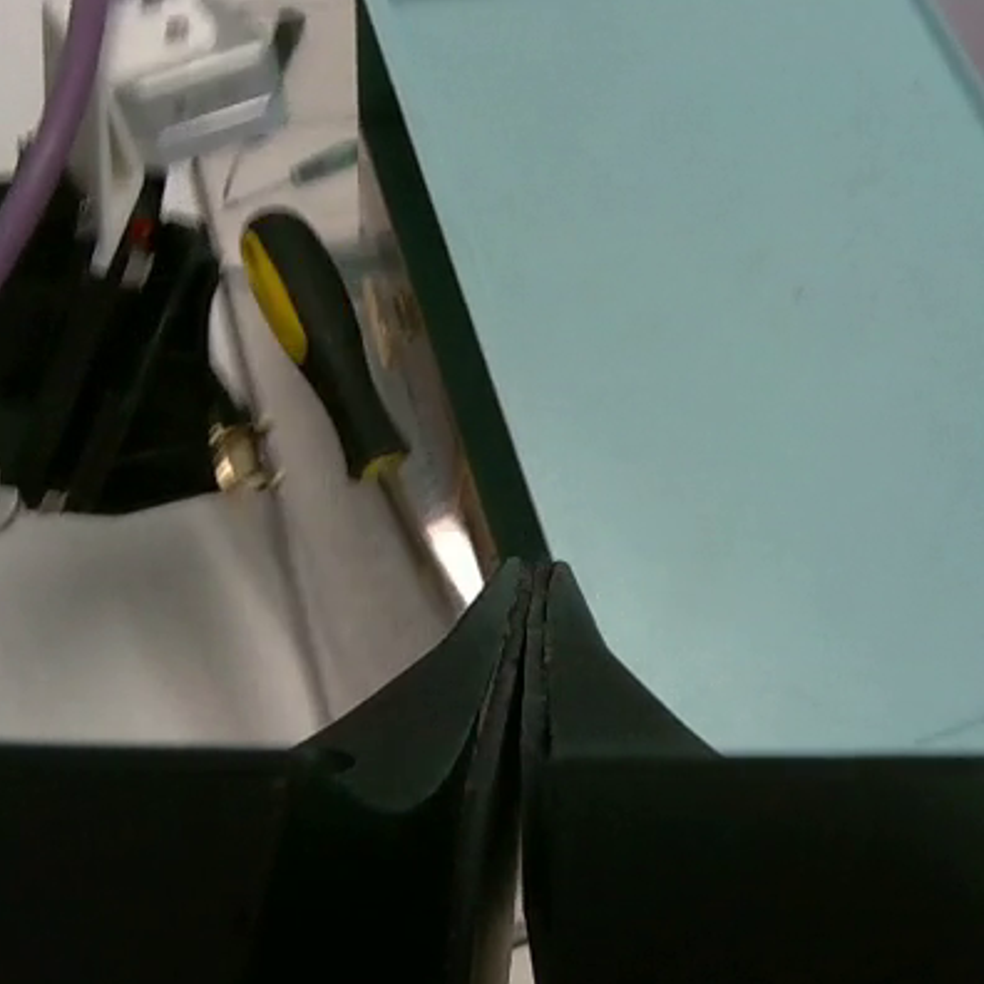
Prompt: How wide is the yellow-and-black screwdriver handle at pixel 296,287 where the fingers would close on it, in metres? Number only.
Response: 0.027

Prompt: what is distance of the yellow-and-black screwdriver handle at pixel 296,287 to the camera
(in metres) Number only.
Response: 0.346

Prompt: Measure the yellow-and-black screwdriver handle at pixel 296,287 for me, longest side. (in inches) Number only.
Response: 4.2

